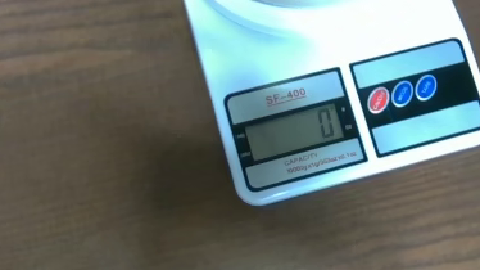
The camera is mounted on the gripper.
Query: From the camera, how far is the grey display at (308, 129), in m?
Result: 0.227 meters
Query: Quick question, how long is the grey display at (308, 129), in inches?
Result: 2.0 inches
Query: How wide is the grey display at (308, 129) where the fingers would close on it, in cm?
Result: 1.9 centimeters
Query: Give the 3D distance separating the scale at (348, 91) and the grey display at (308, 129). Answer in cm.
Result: 3.1 centimeters
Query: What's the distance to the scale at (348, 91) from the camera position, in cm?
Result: 23.1 centimeters
